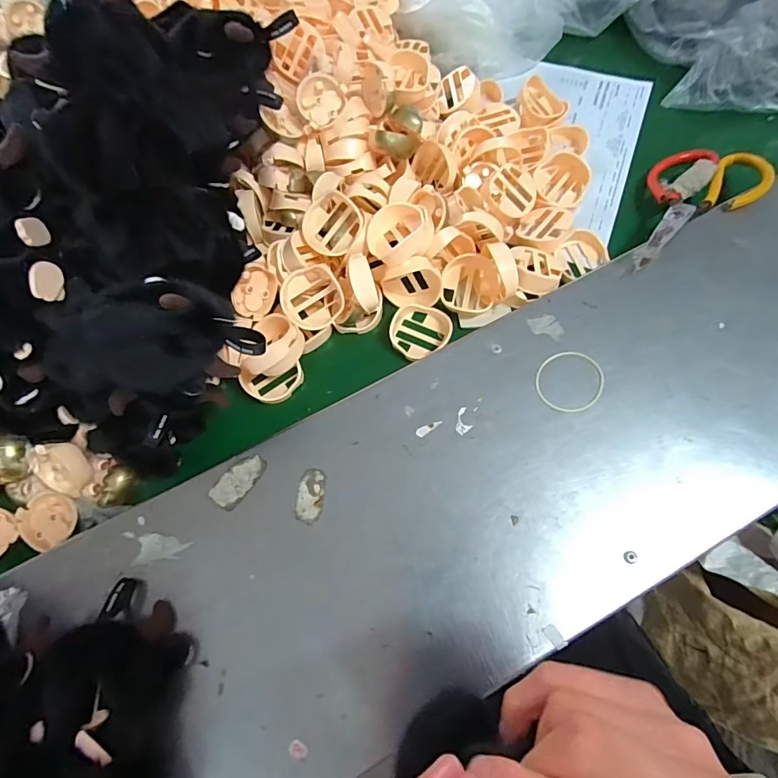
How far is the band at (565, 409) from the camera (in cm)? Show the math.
Edges: (533, 382), (605, 382)
Physical size ~ 6.1 cm
Apparent size = 605 - 533 = 72 px
Focal length ~ 440 px
Distance = focal length * physical size / apparent size = 440 * 6.1 / 72 = 37.3 cm
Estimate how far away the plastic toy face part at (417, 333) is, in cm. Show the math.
Edges: (388, 332), (452, 332)
Physical size ~ 6.1 cm
Apparent size = 452 - 388 = 64 px
Distance = focal length * physical size / apparent size = 440 * 6.1 / 64 = 41.9 cm
